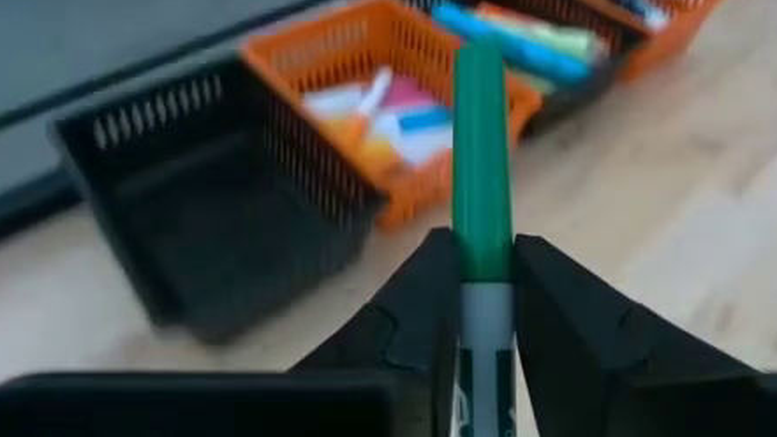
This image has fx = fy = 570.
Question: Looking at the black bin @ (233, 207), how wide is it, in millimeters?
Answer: ~110 millimeters

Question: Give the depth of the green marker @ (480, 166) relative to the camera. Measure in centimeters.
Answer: ~10.6 centimeters

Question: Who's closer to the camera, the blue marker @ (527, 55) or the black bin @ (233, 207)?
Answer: the black bin

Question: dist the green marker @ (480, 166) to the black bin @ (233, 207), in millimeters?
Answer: ~252 millimeters

